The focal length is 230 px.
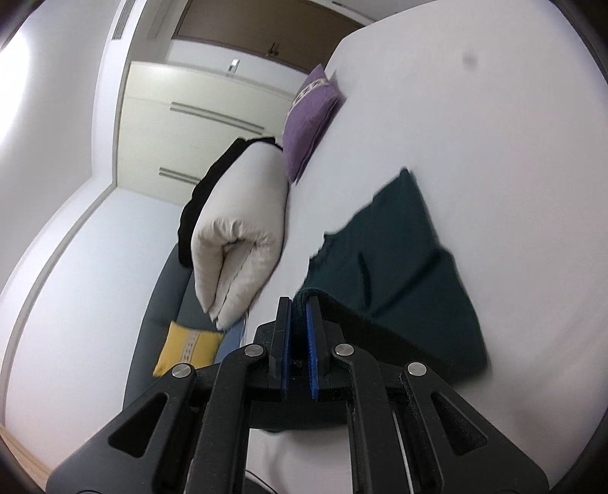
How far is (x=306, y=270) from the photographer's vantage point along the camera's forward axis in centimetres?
64.9

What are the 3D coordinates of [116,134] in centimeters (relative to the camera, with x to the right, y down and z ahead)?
(-216.1, -129.5, 183.6)

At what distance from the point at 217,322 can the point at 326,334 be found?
150.4cm

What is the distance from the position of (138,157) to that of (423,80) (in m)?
2.941

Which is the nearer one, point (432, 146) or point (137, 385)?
point (432, 146)

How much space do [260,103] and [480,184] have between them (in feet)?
7.766

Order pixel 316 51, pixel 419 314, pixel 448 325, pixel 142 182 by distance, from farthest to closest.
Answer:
1. pixel 142 182
2. pixel 316 51
3. pixel 419 314
4. pixel 448 325

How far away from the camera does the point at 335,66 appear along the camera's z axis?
1000mm

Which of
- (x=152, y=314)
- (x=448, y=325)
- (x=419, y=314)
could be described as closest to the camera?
(x=448, y=325)

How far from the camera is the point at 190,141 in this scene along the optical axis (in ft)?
7.138

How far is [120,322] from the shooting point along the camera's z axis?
1.437 m

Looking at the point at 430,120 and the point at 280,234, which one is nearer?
the point at 430,120

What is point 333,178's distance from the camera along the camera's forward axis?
63.5 centimetres

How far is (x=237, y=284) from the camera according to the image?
1106mm

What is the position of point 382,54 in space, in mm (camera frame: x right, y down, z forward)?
(227, -555, 485)

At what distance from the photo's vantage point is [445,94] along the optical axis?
261 millimetres

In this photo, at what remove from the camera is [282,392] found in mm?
66

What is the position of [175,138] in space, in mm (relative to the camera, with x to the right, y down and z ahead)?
(-1404, -1183, 2116)

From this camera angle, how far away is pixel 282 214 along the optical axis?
3.330 feet

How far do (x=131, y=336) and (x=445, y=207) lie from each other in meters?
2.083

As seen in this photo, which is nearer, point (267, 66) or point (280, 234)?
point (280, 234)

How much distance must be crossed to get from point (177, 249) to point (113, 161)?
1550mm

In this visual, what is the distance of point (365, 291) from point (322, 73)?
106.0cm
